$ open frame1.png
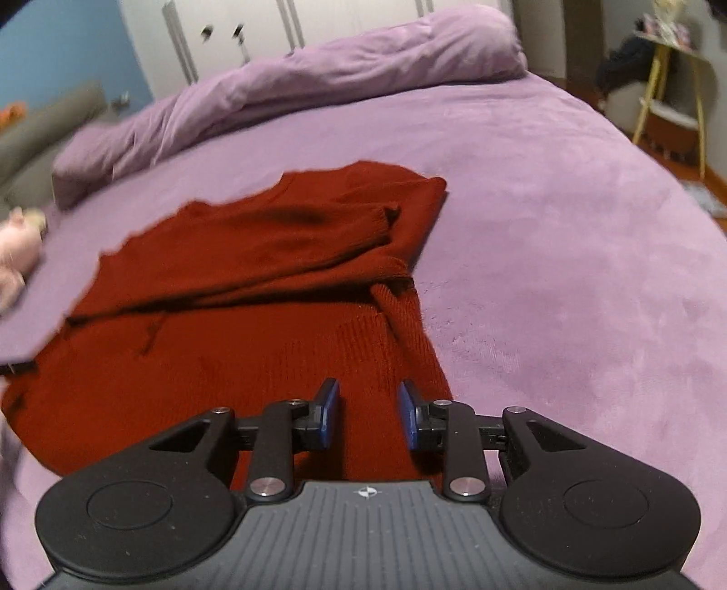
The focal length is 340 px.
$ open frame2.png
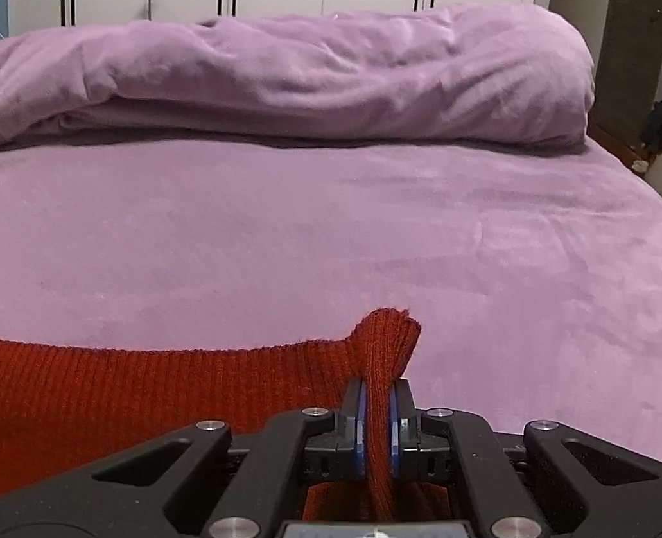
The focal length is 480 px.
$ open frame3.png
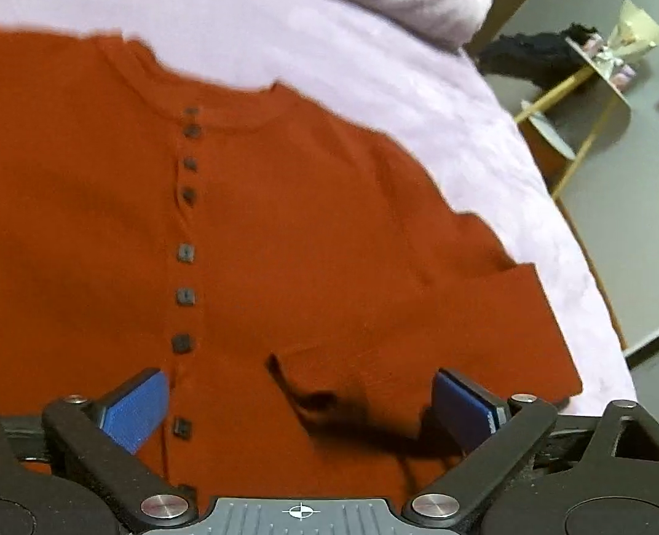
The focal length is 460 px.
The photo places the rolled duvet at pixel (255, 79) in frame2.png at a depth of 55.9 cm.
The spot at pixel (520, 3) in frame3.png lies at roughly 257.1 cm from the camera.
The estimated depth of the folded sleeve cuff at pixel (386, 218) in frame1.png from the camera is 24.9 cm.
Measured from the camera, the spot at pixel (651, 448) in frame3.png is 7.3 cm away.
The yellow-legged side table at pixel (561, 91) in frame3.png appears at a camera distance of 177.5 cm.
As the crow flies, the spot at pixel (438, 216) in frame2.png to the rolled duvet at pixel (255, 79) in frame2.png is 30.6 cm.
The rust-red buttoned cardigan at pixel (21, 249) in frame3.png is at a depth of 18.5 cm.
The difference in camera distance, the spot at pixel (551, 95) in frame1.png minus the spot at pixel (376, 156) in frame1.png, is 9.4 cm.
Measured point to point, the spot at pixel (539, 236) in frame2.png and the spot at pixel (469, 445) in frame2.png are 34.1 cm apart.
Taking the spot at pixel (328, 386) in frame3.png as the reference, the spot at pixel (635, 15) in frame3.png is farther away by 126.9 cm.
